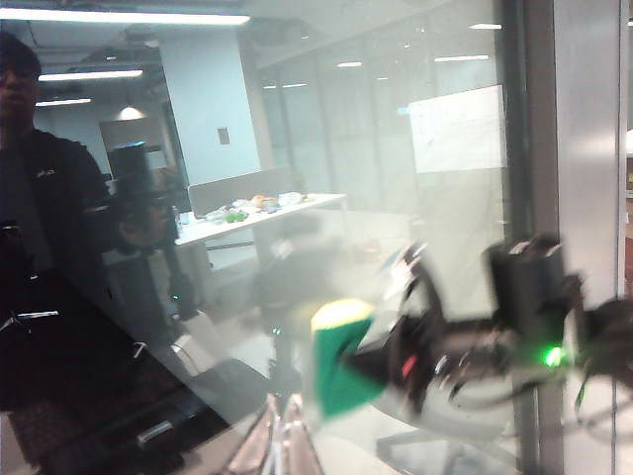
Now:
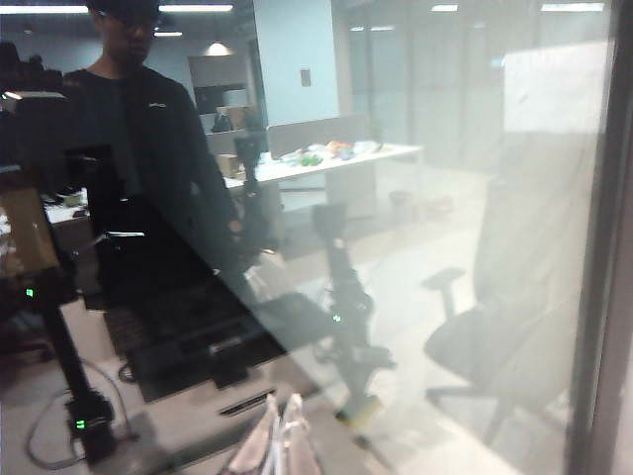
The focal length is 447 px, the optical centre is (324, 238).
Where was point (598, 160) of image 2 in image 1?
[505, 193]
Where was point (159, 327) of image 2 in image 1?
[79, 416]
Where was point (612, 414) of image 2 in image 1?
[557, 437]
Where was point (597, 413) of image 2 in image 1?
[544, 439]
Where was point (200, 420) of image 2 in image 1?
out of view
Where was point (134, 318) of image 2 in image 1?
[48, 410]
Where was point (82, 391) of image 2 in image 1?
out of view
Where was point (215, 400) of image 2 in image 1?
out of view
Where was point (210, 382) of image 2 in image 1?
out of view
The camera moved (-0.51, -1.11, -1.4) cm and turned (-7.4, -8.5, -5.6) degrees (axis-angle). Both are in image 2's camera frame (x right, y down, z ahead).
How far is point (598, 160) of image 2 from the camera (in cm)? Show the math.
Same point in image 1: (505, 193)
Lens distortion: small
Without the rotation = (505, 193) rotated by (7.4, 8.5, 5.6) degrees = (599, 151)
Disparity in y = 151 − 160 = -9 px, too small to triangulate
Depth by eye ≈ 65.8 cm
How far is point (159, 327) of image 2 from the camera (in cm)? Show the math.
Same point in image 1: (79, 416)
Lens distortion: small
Without the rotation = (79, 416) rotated by (7.4, 8.5, 5.6) degrees = (155, 324)
Disparity in x = 155 − 159 = -4 px, too small to triangulate
Depth by eye ≈ 134.2 cm
